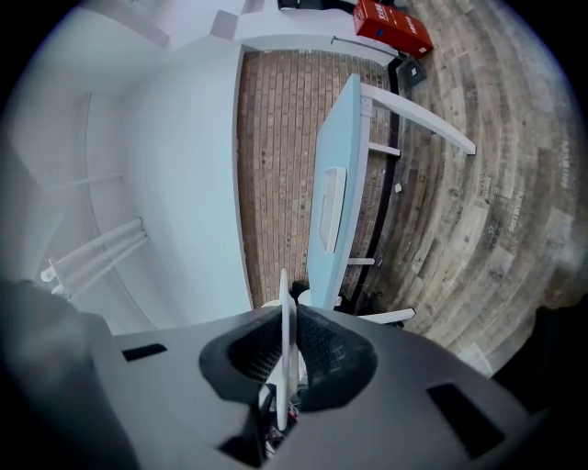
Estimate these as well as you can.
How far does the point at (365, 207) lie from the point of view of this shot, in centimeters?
about 125.5 cm
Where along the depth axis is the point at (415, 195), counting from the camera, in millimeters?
about 850 mm
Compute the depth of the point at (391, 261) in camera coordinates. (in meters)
about 1.140 m
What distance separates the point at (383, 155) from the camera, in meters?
about 1.036 m
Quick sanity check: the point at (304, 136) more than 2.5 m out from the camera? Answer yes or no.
no
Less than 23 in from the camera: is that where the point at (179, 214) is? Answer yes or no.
no
